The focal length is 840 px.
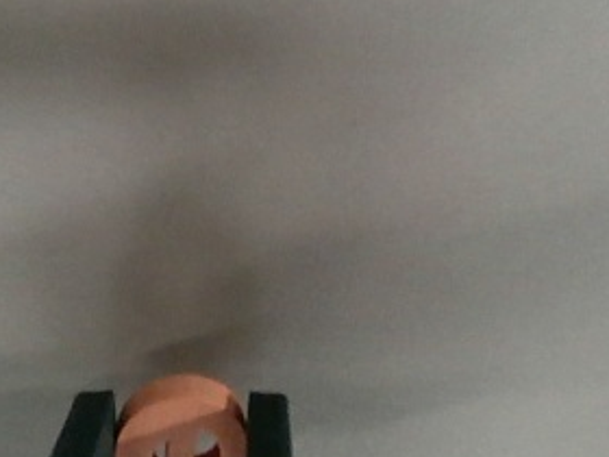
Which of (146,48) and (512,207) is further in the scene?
(512,207)

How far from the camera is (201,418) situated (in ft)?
0.494

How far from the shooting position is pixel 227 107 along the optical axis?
0.497 feet

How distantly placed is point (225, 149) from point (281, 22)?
0.083 feet

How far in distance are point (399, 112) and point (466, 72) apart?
0.014 metres

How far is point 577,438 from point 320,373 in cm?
5.8

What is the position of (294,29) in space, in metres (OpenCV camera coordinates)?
(-0.002, -0.036, 0.148)

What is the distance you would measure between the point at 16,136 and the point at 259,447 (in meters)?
0.069

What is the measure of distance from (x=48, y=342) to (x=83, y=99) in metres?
0.049

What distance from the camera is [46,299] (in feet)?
0.526

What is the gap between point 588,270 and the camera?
174 millimetres

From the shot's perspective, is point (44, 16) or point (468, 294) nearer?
point (44, 16)

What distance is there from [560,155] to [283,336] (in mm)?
64

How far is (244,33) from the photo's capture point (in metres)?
0.147

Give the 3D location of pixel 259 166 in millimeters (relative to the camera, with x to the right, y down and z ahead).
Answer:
(-8, -12, 157)

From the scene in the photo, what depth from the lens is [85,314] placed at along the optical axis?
6.40 inches

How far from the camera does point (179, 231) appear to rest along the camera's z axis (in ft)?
0.522

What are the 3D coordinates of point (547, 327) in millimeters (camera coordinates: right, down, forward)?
(49, 20, 178)

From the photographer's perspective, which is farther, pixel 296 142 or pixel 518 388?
pixel 518 388

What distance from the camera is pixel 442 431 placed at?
7.22 inches

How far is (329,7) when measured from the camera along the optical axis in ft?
0.484
